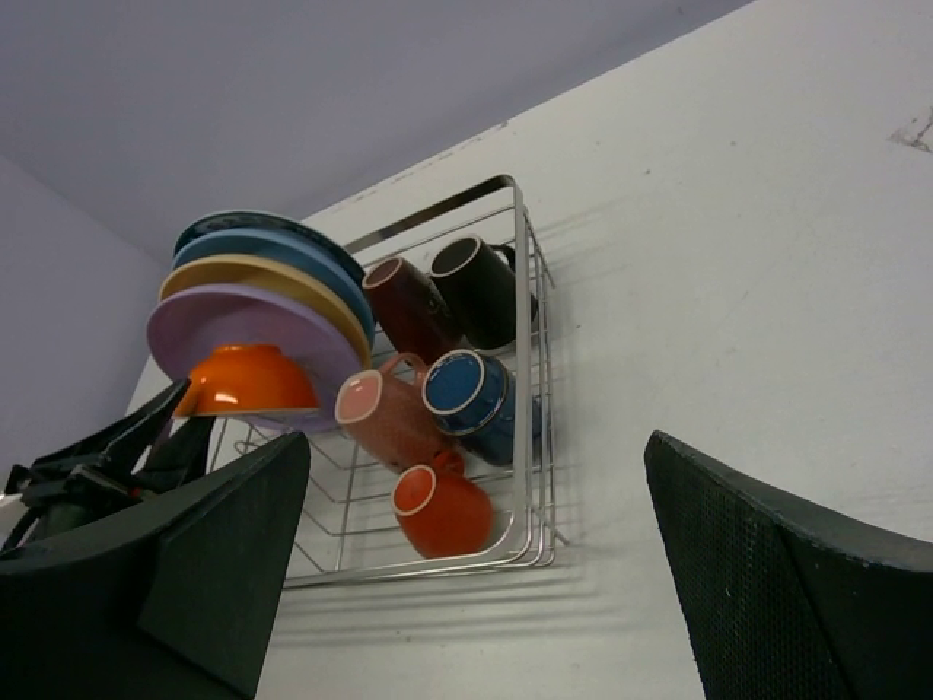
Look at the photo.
**Question:** Would the orange bowl at (244, 378) appear on the right or left if this photo were shown mirrored?
**Answer:** Right.

**Question:** Suppose you stand behind the camera facing the same way. Which shoulder, right or left, is the orange bowl at (244, 378) closer to?
**Answer:** Left.

